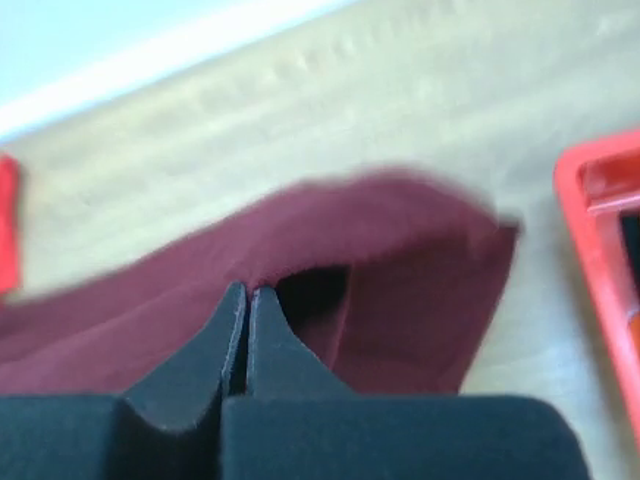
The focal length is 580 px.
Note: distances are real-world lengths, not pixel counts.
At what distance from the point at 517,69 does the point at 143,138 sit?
1.292 feet

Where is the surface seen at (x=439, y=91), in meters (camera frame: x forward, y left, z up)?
(0.522, -0.107, 0.133)

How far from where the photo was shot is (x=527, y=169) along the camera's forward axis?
0.475 m

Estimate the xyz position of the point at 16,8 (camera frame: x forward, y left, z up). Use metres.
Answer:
(0.578, 0.322, 0.247)

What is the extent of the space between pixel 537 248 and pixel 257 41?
1.182ft

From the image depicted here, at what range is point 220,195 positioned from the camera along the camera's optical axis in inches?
22.66

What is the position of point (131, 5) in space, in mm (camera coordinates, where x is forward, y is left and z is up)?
(599, 204, 254)

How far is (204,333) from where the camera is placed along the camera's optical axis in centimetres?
10.8

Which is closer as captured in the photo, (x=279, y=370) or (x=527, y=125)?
(x=279, y=370)

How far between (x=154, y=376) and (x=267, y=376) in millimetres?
17

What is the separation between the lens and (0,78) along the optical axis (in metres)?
0.678

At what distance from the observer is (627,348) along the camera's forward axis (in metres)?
0.347

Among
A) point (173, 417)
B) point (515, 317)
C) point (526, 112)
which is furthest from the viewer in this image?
point (526, 112)

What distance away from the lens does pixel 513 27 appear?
1.689 feet

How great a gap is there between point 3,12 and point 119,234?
10.59 inches

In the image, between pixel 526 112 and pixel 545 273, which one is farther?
pixel 526 112

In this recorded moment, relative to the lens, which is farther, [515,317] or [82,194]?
[82,194]

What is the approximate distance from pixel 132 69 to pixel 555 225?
496 mm

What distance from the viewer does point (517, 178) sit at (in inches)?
18.75

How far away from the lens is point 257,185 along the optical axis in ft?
1.847

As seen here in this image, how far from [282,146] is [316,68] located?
88 millimetres

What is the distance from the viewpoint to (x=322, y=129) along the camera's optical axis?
0.555 metres

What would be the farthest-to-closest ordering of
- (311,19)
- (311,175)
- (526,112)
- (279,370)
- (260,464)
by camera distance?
(311,19)
(311,175)
(526,112)
(279,370)
(260,464)
